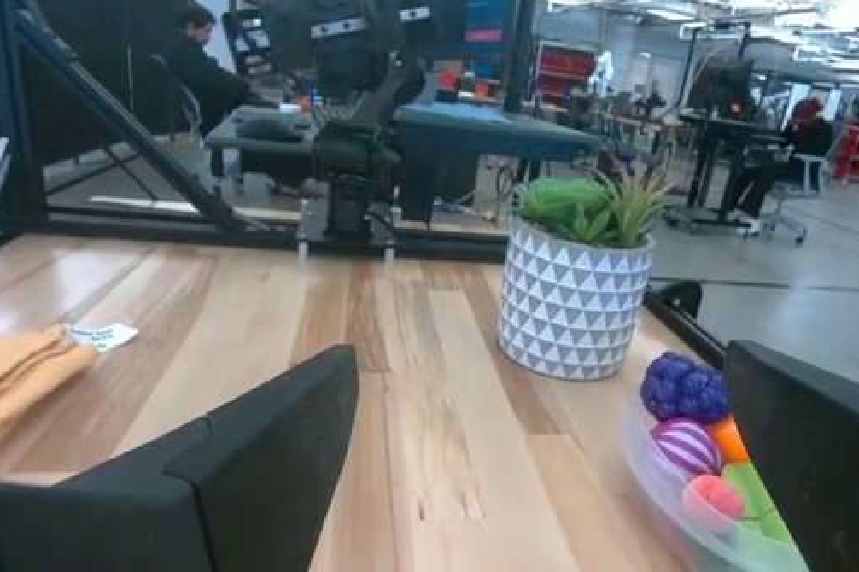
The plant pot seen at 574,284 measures 12.0 cm across.
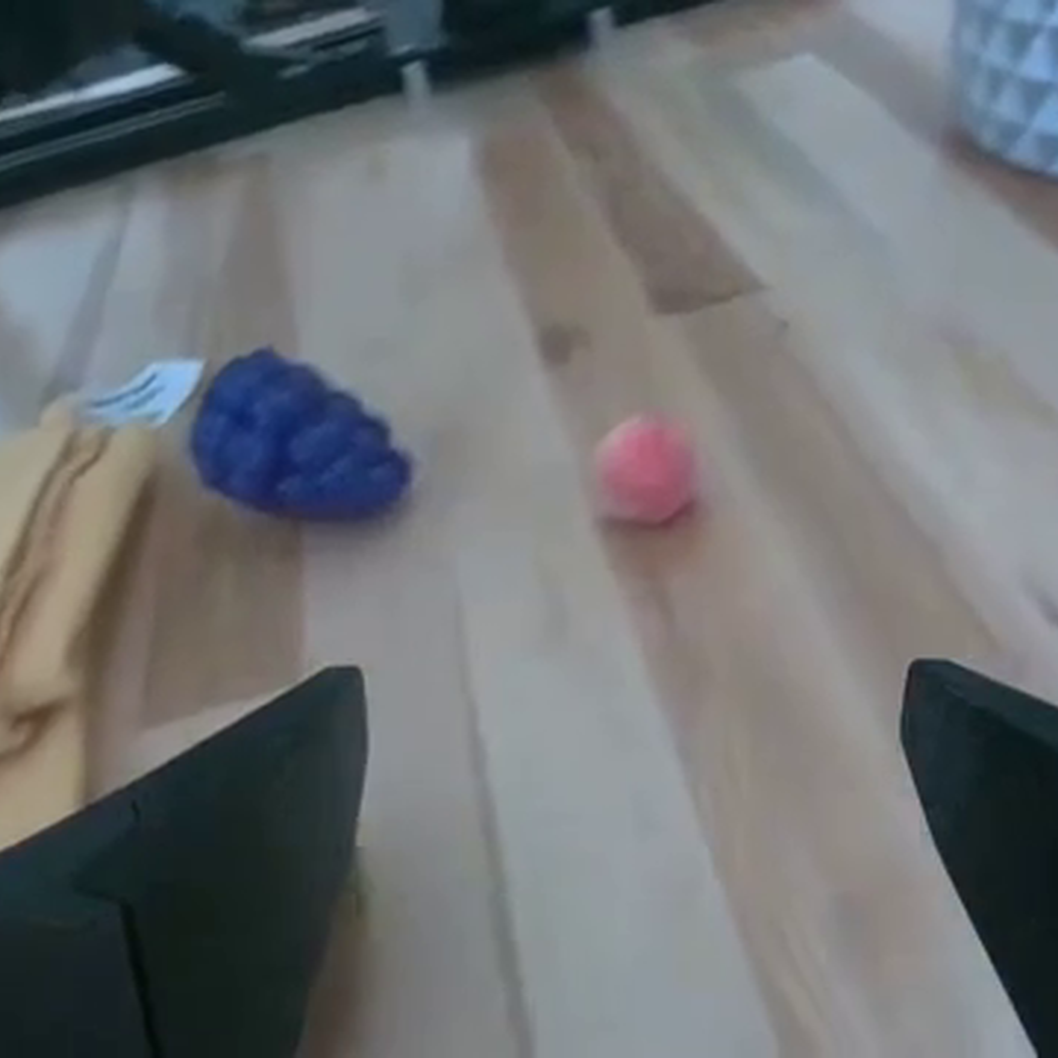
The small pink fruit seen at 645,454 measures 2.5 cm across.
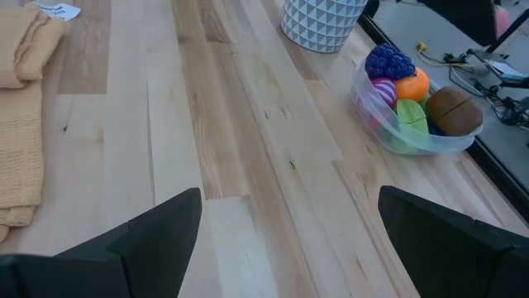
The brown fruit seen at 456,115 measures 6.5 cm across.
